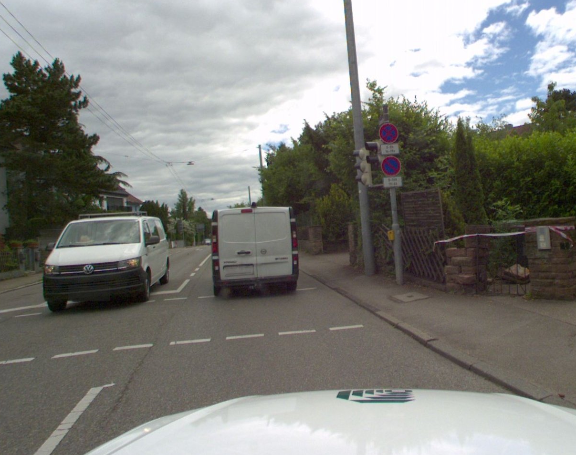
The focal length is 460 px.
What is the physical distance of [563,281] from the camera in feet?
20.4

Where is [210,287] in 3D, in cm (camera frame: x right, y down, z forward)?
(-177, 147, 1203)

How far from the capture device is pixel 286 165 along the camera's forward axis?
106 ft

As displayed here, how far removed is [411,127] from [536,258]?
6237mm

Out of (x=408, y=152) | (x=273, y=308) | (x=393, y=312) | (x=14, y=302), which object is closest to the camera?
(x=393, y=312)

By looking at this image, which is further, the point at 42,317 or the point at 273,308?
the point at 42,317

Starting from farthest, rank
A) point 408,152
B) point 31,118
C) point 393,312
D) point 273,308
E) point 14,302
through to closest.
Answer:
point 31,118, point 14,302, point 408,152, point 273,308, point 393,312

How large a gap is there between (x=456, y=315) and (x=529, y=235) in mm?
1734

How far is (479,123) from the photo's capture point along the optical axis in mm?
20976

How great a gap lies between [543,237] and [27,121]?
101 feet

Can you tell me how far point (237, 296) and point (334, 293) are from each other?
6.82ft

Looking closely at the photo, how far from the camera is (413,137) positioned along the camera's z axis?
11.7 m

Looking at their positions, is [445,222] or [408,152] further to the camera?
[408,152]

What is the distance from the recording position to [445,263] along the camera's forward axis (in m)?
8.23

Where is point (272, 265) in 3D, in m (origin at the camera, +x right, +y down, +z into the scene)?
(-0.21, 0.78, 9.81)

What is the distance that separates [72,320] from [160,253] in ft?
10.0

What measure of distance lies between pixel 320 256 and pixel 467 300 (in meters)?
11.9

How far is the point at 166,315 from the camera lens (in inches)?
334

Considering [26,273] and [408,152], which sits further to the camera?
[26,273]

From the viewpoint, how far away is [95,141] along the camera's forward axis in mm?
33987

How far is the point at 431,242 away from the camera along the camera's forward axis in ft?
28.1

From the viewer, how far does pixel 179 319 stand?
8150 mm

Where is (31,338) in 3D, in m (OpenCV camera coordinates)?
(-3.69, 1.63, 7.76)
